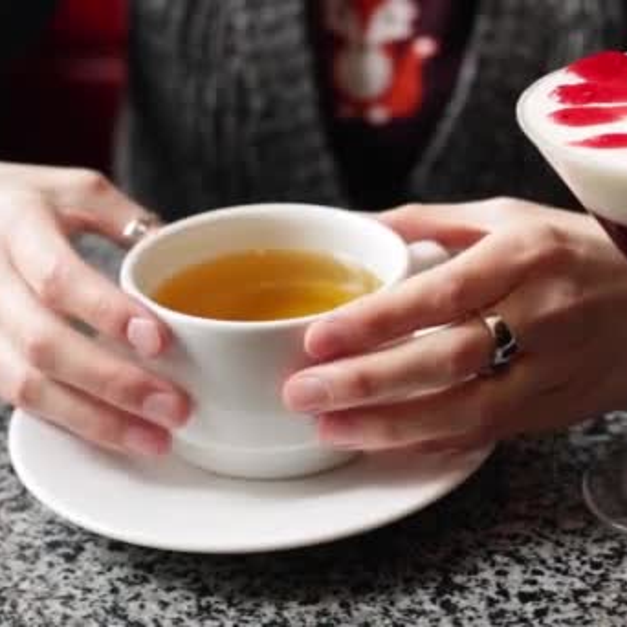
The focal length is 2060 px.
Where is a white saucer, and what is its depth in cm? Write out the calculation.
Location: (224, 499)
Edges: (19, 477), (459, 484)
Size in pixels = √((459 − 19)² + (484 − 477)²) = 440 px
Physical size ≈ 13.9 cm
Depth = focal length × physical size / size in pixels = 2060 × 13.9 / 440 = 65.1 cm
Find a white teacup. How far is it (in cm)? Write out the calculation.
Location: (252, 347)
Edges: (222, 472), (281, 204)
Size in pixels = √((281 − 222)² + (472 − 204)²) = 274 px
Physical size ≈ 8.7 cm
Depth = focal length × physical size / size in pixels = 2060 × 8.7 / 274 = 65.4 cm
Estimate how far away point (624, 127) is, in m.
0.619
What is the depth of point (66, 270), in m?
0.676
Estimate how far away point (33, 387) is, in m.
0.678
